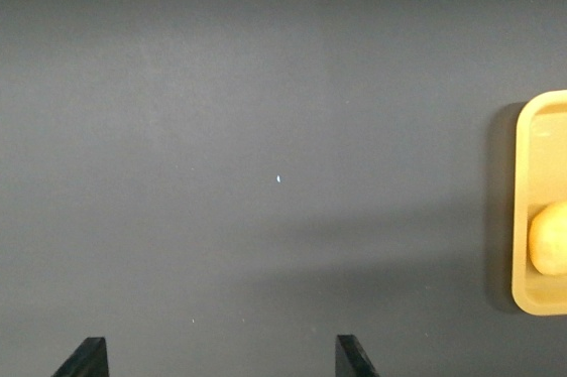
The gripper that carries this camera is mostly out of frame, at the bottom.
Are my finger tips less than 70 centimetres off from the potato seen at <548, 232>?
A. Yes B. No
A. Yes
